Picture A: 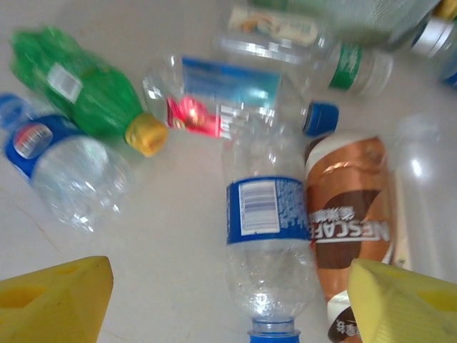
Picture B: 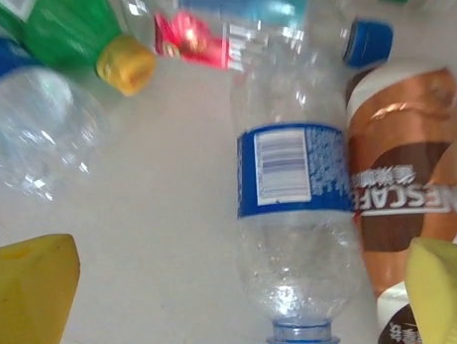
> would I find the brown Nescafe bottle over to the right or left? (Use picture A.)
Right
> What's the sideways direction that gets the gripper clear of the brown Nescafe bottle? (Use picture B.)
Left
